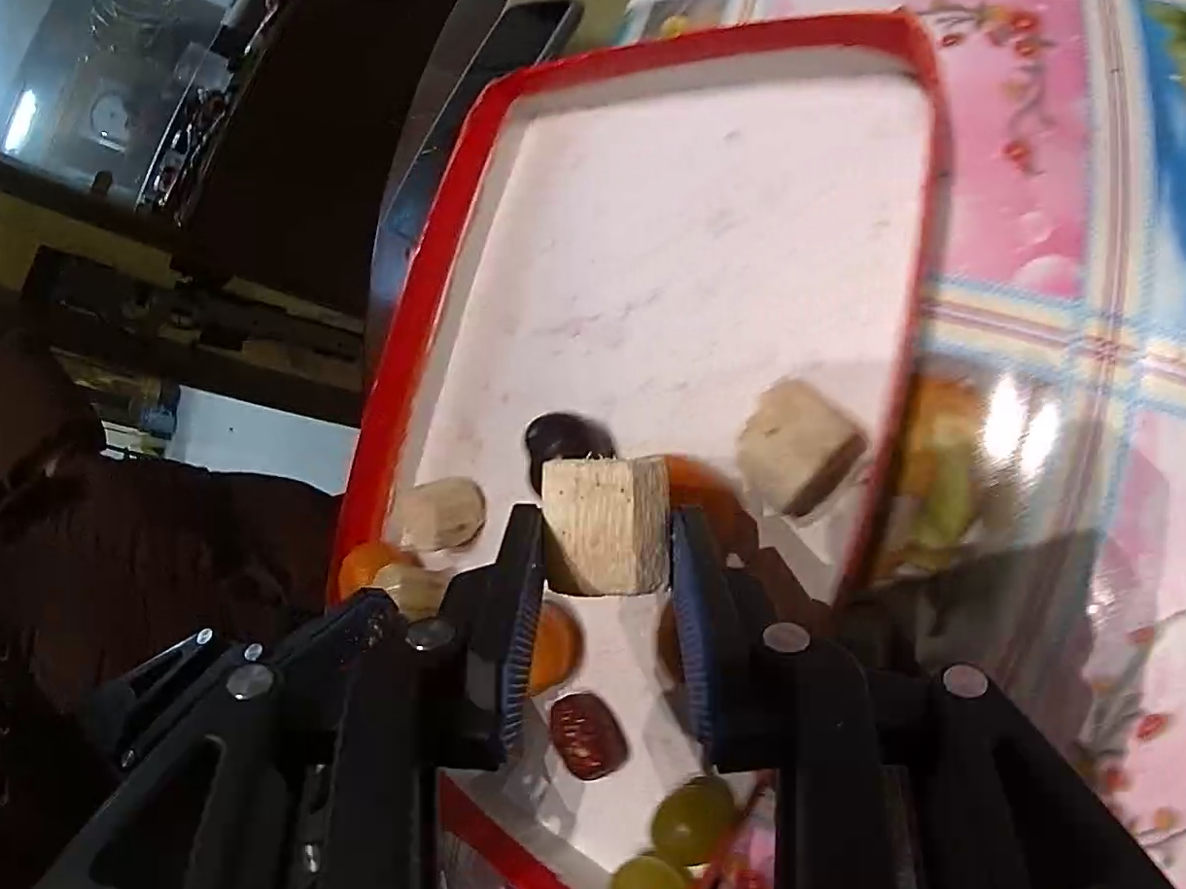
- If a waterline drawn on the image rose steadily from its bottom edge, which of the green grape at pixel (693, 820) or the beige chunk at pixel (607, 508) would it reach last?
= the beige chunk
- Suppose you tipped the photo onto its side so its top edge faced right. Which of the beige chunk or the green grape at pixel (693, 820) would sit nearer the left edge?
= the green grape
